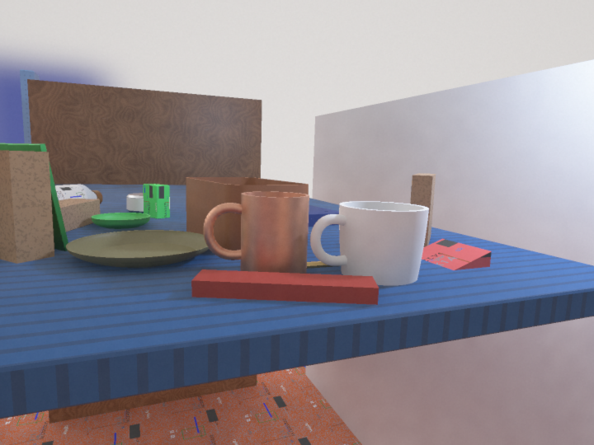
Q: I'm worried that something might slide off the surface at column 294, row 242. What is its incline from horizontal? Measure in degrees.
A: 90°
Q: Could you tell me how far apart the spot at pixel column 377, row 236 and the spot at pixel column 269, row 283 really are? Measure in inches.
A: 4.5 inches
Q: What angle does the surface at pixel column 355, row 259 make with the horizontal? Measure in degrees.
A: 84°
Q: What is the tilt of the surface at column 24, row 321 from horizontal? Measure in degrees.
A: 0°
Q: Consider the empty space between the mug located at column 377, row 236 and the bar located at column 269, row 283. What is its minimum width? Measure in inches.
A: 0.8 inches
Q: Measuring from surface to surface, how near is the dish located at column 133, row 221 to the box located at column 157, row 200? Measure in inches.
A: 1.9 inches
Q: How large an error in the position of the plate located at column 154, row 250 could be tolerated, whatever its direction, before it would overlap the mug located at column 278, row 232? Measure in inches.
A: 1.2 inches
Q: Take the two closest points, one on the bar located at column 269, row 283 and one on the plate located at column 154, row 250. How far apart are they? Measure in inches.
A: 2.1 inches
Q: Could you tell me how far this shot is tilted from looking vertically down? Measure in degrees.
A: 81°
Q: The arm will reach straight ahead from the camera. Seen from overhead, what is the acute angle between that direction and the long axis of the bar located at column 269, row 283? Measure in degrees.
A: 89°
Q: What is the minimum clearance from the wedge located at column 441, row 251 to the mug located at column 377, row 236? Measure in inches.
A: 2.1 inches
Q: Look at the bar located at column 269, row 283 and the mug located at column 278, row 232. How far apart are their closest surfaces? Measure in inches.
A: 0.6 inches
